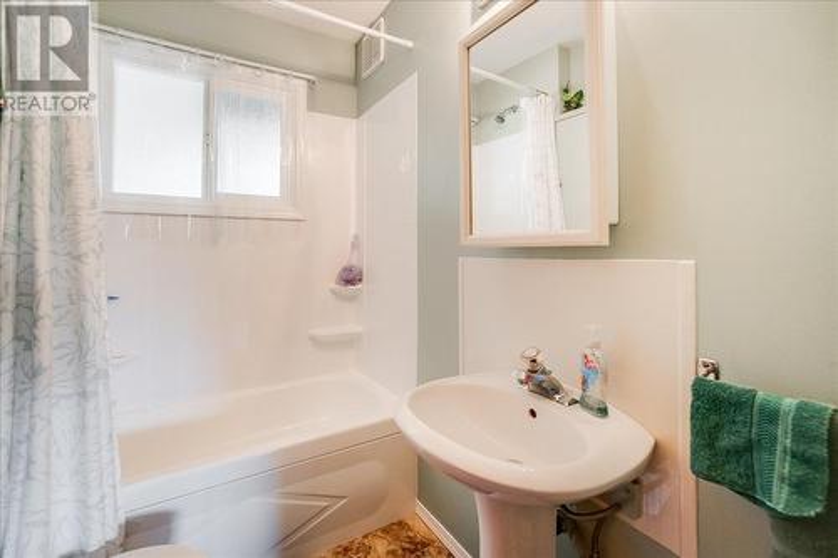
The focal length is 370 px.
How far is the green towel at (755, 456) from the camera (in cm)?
62.8
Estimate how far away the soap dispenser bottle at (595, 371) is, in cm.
97.2
